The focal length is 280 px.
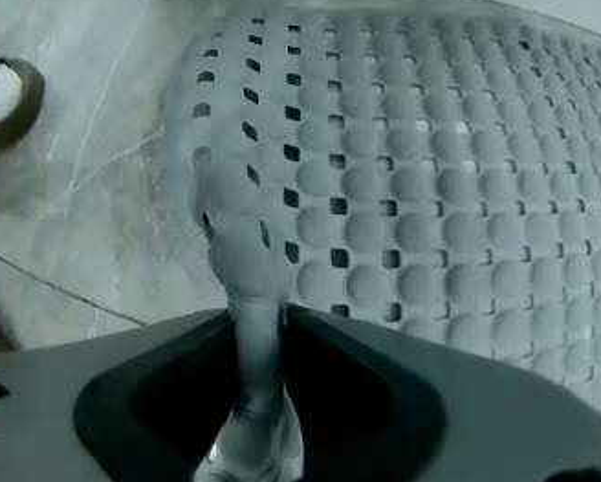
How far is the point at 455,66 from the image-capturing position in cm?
20.2

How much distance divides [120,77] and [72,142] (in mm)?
82

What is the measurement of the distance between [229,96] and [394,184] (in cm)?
13.9

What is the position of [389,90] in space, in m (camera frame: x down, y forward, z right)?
(-0.118, 0.200, 0.076)

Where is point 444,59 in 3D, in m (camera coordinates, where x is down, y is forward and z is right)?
(-0.154, 0.203, 0.136)

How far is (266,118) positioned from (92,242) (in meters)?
0.173

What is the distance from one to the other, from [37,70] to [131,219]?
267 mm

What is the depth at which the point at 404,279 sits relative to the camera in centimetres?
16.5

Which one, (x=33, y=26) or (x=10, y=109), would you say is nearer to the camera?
(x=10, y=109)

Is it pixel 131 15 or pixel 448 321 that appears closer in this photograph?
pixel 448 321

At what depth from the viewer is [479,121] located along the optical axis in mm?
198

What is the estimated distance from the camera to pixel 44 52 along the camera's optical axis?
223 mm

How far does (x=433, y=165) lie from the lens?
0.638 feet

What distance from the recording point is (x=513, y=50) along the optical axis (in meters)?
0.191

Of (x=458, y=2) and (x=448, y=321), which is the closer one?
(x=448, y=321)

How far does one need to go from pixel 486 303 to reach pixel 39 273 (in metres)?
0.346

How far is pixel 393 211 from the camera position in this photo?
185 millimetres

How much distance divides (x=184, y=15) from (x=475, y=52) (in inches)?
12.02

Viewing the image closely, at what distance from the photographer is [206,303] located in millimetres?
184

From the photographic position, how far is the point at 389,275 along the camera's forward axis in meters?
0.164

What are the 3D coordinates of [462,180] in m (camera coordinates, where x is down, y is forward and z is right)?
(-0.040, 0.193, 0.122)
